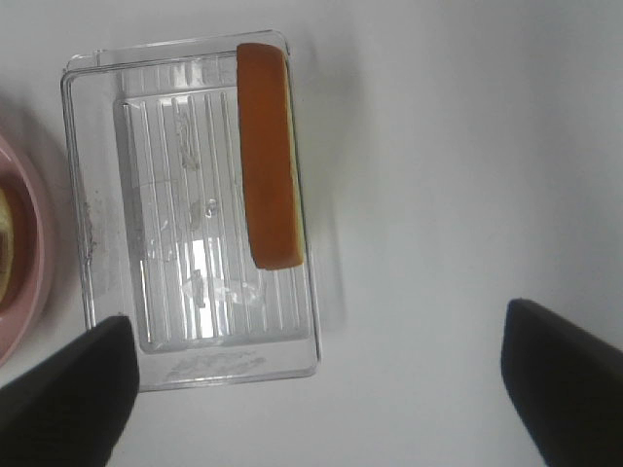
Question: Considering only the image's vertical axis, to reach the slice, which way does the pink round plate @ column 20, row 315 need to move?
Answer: up

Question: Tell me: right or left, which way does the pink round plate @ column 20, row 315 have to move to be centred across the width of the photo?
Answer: right

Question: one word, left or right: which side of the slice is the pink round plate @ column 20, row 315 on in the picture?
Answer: left

